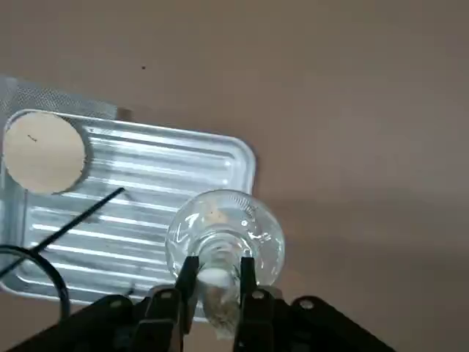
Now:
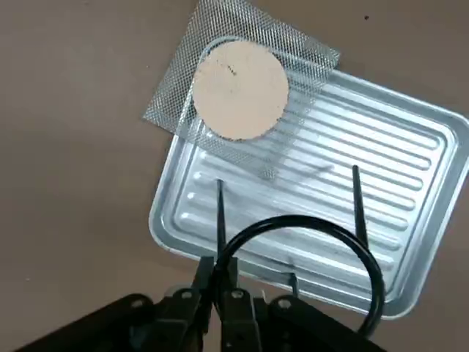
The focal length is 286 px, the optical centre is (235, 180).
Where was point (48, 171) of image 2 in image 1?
out of view
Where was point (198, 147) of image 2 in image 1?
[28, 204]
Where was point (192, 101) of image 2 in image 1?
[6, 170]
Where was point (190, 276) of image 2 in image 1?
[50, 310]
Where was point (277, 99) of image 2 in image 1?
[77, 154]
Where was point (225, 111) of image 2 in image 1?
[36, 173]
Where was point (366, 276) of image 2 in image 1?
hidden
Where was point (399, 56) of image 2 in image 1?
[179, 93]
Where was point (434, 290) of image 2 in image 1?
hidden
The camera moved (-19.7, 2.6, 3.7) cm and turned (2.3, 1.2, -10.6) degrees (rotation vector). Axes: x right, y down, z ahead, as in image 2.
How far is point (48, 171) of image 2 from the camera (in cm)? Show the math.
In image 1: out of view, so can't triangulate
Depth by eye ≈ 26.4 cm
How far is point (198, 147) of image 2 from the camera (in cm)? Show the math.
In image 1: (28, 204)
Lens distortion: small
Without the rotation = (28, 204) rotated by (-2.3, -1.2, 10.6) degrees = (16, 176)
Parallax in x = 16 - 198 = -182 px
Pixels from centre = 16 - 235 = -219 px
Depth = (focal length * move right - pixels from centre * move ahead) / parallax = (286 * (-19.7) - (-219) * 3.7) / (-182) = (-5634.2 - (-810.3)) / (-182) = -4823.9 / (-182) = 26.5 cm
